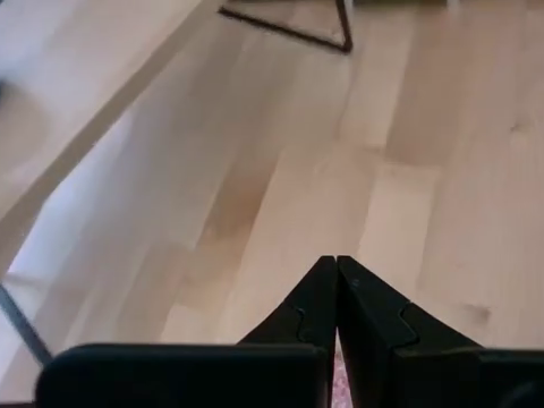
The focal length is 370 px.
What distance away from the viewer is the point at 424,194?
0.908ft

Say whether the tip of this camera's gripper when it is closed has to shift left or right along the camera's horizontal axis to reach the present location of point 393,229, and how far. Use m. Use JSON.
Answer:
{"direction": "right", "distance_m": 0.075}

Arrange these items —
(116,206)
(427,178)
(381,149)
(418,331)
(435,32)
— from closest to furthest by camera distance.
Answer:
(418,331)
(427,178)
(381,149)
(435,32)
(116,206)

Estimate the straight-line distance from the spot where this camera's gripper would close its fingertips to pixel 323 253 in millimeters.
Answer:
180

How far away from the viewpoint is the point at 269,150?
1.139 ft

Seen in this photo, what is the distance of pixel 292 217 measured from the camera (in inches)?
12.16

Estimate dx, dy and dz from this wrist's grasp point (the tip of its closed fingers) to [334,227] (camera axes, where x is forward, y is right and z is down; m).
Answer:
(0.183, 0.032, -0.002)

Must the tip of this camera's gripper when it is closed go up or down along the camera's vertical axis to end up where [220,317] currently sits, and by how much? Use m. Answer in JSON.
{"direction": "down", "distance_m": 0.070}

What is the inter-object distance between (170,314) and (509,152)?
11.79 inches

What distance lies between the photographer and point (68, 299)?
1.165 ft

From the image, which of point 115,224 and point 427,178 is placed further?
point 115,224

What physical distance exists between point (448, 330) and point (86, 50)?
0.865 ft

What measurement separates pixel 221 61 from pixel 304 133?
0.156m

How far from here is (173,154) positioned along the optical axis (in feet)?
1.274

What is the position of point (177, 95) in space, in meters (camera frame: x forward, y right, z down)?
(0.426, -0.106, -0.123)

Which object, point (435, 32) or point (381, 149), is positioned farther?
point (435, 32)

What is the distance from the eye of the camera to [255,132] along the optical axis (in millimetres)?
363

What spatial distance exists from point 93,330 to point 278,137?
239mm

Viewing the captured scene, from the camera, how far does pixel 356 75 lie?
0.349m

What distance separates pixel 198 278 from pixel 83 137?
151 mm

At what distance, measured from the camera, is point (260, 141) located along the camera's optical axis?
1.167ft

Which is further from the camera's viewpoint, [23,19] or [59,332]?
[59,332]

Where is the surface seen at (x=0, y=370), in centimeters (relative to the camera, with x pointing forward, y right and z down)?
(34.8, -24.6, 15.1)

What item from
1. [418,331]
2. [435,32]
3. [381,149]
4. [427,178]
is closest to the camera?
[418,331]

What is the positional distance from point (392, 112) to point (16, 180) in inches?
10.90

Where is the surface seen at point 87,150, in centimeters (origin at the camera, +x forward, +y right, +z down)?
(21.6, -10.4, -3.1)

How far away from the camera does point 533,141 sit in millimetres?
263
